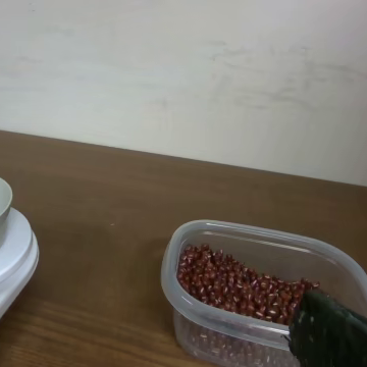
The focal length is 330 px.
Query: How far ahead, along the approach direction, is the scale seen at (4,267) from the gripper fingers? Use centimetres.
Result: 16.2
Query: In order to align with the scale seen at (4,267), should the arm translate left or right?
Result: left
